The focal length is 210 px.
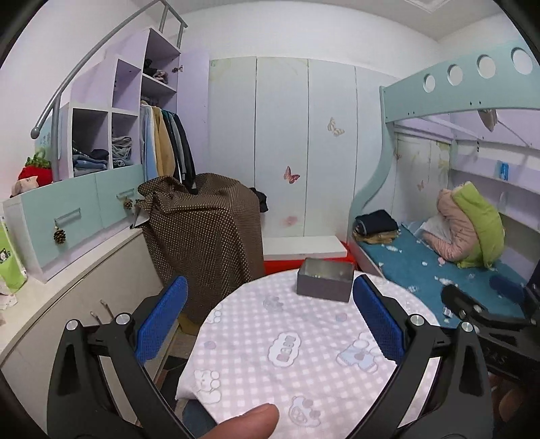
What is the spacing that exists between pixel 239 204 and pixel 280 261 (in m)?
0.579

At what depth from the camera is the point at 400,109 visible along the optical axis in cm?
110.4

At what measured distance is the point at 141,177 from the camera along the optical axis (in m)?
0.935

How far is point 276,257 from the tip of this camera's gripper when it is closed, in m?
1.285

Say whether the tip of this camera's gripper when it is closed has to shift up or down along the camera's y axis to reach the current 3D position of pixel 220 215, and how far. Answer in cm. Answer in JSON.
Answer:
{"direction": "up", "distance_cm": 4.2}

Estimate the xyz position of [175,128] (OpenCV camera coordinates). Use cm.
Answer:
(-62.7, -58.8, 117.7)

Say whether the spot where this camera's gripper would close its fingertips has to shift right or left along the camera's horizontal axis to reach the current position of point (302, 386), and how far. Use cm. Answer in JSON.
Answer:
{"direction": "right", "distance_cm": 5.6}

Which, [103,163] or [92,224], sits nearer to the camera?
[92,224]

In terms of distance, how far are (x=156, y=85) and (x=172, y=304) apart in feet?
4.815

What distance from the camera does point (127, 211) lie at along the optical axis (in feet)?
2.682

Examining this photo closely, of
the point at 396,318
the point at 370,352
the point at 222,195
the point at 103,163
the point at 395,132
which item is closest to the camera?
the point at 396,318

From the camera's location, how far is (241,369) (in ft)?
0.988

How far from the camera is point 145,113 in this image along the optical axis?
89.0 centimetres

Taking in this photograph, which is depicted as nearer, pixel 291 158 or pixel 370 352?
pixel 370 352

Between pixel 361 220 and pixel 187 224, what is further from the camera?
pixel 361 220

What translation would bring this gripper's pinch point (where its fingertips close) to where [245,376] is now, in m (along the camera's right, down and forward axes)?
(-0.045, 0.248, 0.157)

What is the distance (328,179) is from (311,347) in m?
1.365

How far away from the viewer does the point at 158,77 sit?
1.011 meters

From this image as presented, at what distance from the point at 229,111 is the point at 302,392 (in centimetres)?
160.6

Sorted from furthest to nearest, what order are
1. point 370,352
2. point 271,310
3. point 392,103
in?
point 392,103 → point 271,310 → point 370,352

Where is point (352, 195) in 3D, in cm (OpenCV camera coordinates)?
(66.4, -17.9, 157.6)

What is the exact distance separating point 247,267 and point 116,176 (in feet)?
2.406

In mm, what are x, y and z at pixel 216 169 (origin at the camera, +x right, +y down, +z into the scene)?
(-410, -364, 1514)

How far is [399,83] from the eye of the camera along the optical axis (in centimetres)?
101.0

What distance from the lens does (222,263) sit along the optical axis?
0.864 metres

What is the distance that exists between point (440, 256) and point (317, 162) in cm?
117.6

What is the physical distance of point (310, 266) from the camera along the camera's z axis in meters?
0.534
